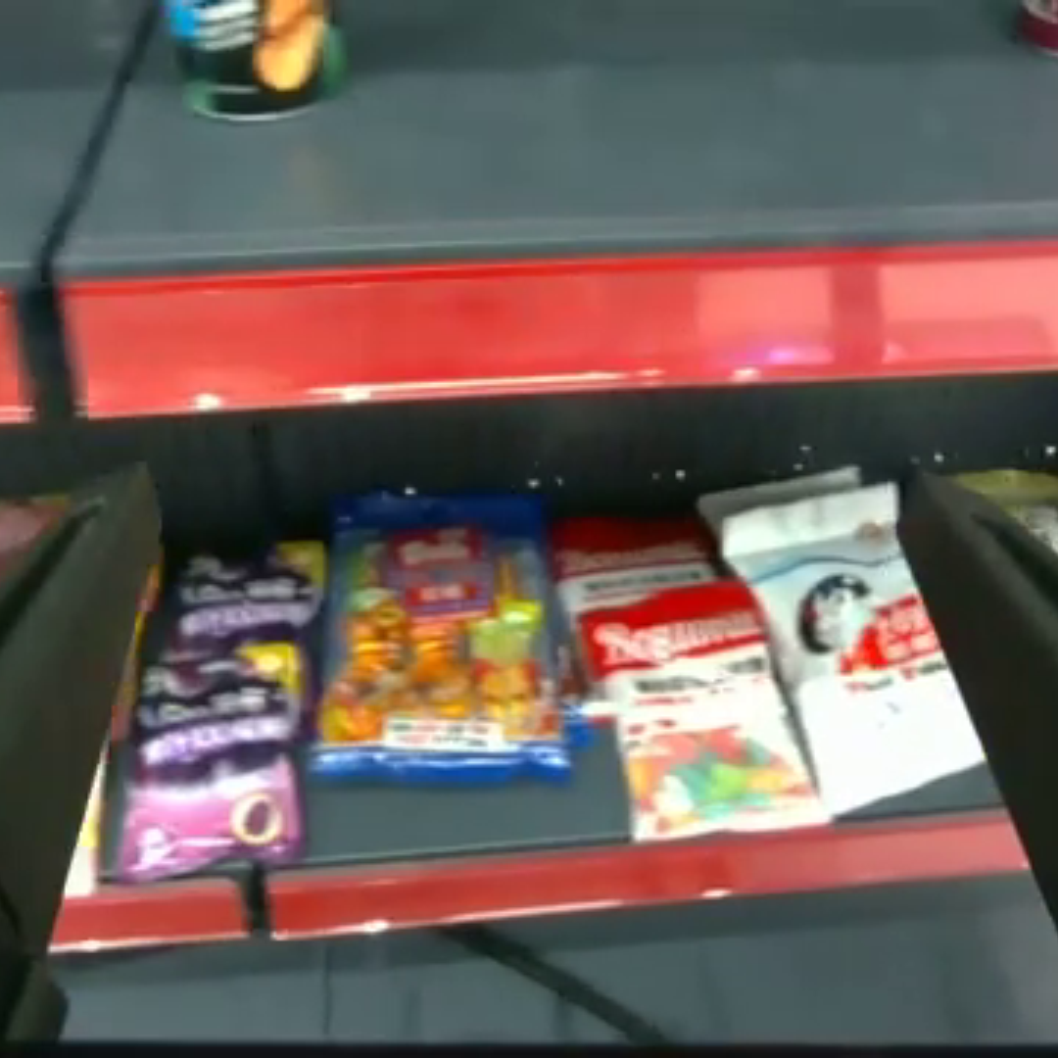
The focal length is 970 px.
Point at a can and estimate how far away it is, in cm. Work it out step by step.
Position in the image: (260, 45)
Edges: (177, 60), (342, 60)
Size in pixels = 342 - 177 = 165 px
True size: about 5.9 cm
Distance from the camera = focal length * true size / size in pixels = 970 * 5.9 / 165 = 34.7 cm
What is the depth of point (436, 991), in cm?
89.5
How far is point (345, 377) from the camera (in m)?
0.292
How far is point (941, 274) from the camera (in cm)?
29.4
